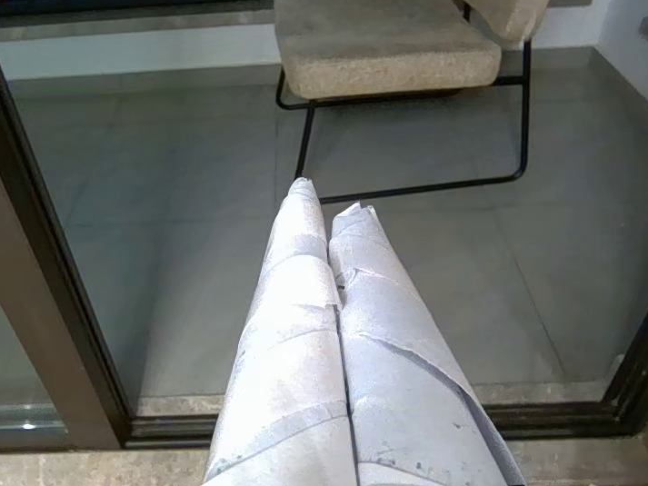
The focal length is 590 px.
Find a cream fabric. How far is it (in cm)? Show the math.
Position in the image: (377, 38)
Edge pixels: (278, 44), (477, 30)
Size in pixels = sqrt((477 - 278)^2 + (44 - 30)^2) = 199 px
True size ≈ 52.3 cm
Depth = focal length * true size / size in pixels = 590 * 52.3 / 199 = 155.1 cm
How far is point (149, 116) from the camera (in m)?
2.07
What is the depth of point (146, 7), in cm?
214.7
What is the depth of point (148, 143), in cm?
195.0
